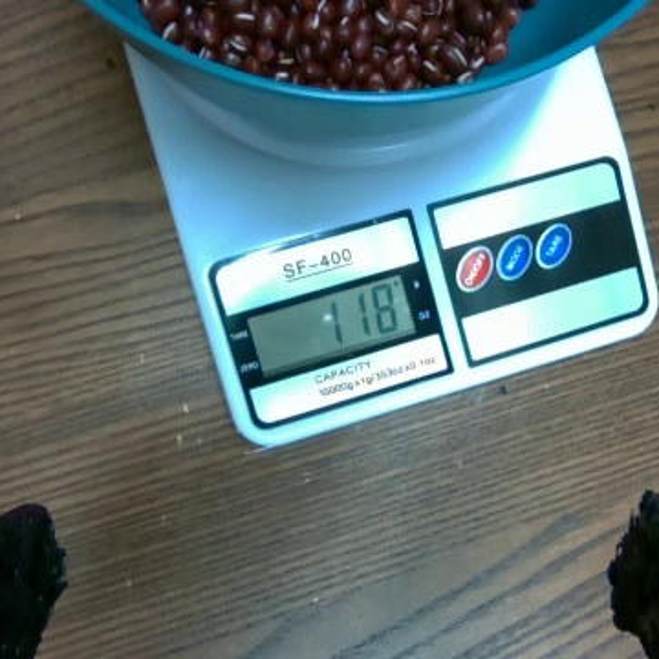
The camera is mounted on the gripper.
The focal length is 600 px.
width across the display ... 2.0 cm
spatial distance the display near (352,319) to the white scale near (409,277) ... 2.3 cm
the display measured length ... 5.3 cm
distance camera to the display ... 19.5 cm
